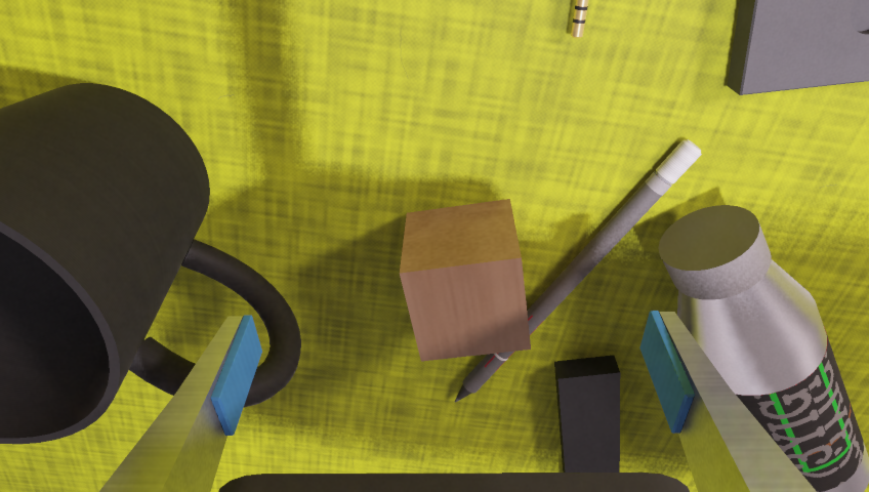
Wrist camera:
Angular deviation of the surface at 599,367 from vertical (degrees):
0°
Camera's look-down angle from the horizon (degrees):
57°
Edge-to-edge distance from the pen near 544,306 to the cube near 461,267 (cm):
0.9 centimetres
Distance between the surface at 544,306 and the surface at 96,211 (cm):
15.0 centimetres
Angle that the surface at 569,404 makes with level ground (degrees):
0°
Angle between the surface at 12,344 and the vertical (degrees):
5°
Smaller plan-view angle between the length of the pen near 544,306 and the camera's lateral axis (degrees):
58°
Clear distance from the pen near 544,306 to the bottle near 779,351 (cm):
0.9 centimetres
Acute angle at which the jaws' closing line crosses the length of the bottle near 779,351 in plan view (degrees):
59°
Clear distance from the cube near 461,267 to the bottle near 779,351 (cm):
4.5 centimetres
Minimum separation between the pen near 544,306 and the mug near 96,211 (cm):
8.1 centimetres
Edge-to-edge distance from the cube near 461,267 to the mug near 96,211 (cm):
3.7 centimetres
